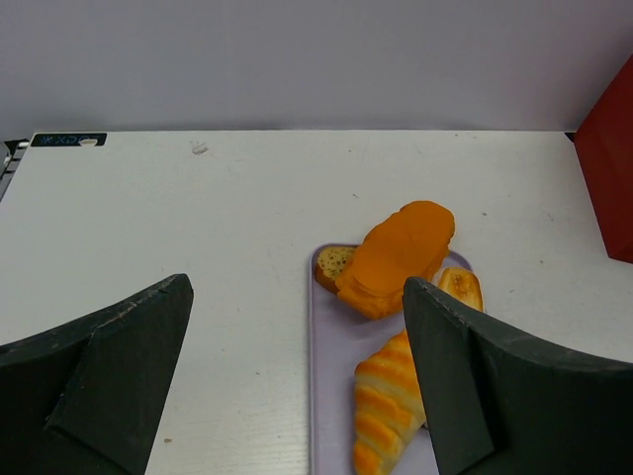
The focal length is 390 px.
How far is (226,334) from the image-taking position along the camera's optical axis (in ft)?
1.46

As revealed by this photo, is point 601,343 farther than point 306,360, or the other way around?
point 601,343

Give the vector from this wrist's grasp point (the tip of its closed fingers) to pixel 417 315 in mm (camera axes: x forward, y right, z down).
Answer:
(-19, 42, 8)

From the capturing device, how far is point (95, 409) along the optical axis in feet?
0.28

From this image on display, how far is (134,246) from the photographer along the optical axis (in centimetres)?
50.9

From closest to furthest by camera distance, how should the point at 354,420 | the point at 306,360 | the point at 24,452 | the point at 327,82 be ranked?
1. the point at 24,452
2. the point at 354,420
3. the point at 306,360
4. the point at 327,82

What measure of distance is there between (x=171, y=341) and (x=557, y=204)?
692 millimetres

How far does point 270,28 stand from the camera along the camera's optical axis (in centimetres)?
56.4

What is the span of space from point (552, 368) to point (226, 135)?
667 mm

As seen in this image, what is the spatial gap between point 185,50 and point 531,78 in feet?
1.93

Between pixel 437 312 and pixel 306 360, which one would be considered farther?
pixel 306 360

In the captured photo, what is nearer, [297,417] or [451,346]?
[451,346]

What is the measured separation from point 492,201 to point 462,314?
1.946ft

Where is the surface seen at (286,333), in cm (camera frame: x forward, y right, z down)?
(45.1, -2.6, 10.7)

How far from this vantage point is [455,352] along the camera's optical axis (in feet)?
0.32

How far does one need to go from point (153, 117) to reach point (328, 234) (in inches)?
14.35

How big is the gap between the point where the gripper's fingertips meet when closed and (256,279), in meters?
0.35

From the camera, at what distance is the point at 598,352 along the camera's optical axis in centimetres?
47.4

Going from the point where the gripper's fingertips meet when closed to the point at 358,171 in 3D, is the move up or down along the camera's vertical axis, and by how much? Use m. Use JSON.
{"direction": "up", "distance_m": 0.132}

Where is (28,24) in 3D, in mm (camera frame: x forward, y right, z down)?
(516, -377, -291)

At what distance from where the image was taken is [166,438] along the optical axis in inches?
14.64

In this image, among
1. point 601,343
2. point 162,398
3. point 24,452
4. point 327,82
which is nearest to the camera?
point 24,452

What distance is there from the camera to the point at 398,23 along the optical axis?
0.58 metres

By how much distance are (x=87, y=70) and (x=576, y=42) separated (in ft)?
2.56

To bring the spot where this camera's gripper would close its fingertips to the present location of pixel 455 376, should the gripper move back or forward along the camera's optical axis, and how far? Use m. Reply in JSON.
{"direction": "back", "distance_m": 0.052}

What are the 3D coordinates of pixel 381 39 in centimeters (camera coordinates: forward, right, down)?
(59.6, 11.2, -31.3)

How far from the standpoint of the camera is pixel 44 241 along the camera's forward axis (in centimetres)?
50.1
